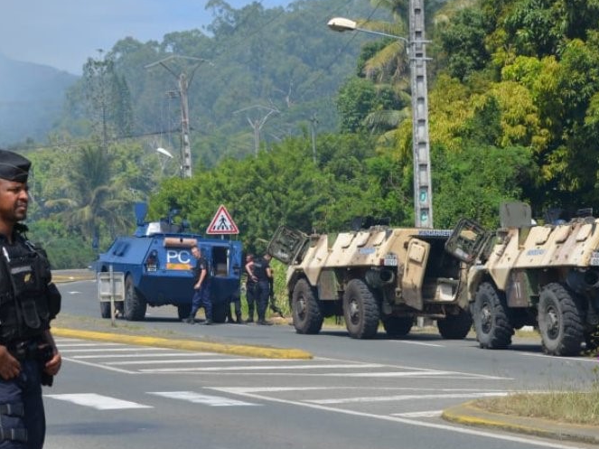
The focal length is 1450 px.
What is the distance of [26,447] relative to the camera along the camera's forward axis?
6539 mm

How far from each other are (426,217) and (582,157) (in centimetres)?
850

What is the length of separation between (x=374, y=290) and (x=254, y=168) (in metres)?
25.1

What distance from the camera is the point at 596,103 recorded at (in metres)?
36.1

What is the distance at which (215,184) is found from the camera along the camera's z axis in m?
53.7

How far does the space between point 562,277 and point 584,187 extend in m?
16.6

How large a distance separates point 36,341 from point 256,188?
150 feet

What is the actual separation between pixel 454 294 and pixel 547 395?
13.9m

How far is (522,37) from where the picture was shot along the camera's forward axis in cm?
3911

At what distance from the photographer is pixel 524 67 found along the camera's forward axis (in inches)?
1510

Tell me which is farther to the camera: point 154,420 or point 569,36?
point 569,36

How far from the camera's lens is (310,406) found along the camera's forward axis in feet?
48.8

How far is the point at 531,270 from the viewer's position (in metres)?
23.1

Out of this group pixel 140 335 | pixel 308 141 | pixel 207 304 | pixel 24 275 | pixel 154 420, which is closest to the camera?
pixel 24 275

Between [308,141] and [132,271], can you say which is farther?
[308,141]

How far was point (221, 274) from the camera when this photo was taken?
34480mm

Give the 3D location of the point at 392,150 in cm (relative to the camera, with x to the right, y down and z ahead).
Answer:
(318, -253, 4945)

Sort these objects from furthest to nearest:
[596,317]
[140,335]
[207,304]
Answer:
[207,304] > [140,335] > [596,317]

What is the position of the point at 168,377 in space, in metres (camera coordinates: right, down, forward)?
(-1.72, 2.01, 18.97)

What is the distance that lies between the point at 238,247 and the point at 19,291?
2809 centimetres

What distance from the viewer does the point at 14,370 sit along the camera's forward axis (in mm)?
6533

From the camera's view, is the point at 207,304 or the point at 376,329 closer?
the point at 376,329

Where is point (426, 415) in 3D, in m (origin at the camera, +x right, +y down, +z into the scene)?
(1.23, 1.85, 14.02)
